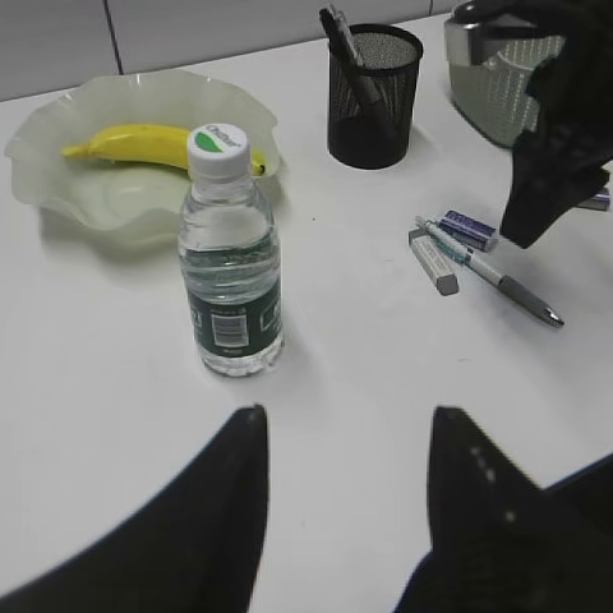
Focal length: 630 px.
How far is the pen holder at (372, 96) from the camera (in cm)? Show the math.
Actual size ≈ 12.3 cm
Opposite edges: (358, 166), (380, 26)
Size in the image = √((380 − 358)² + (166 − 26)²) = 142 px
Distance = focal length × actual size ÷ size in the image = 630 × 12.3 ÷ 142 = 54.6 cm
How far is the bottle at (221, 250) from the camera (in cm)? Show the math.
Actual size ≈ 5.5 cm
Opposite edges: (179, 252), (278, 248)
Size in the image = √((278 − 179)² + (252 − 248)²) = 99 px
Distance = focal length × actual size ÷ size in the image = 630 × 5.5 ÷ 99 = 35.0 cm
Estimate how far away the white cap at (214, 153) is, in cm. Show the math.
Actual size ≈ 3.0 cm
Opposite edges: (188, 153), (249, 153)
Size in the image = 249 − 188 = 61 px
Distance = focal length × actual size ÷ size in the image = 630 × 3.0 ÷ 61 = 31.0 cm
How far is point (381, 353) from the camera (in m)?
0.438
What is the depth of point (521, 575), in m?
0.068
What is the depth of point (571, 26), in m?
0.318
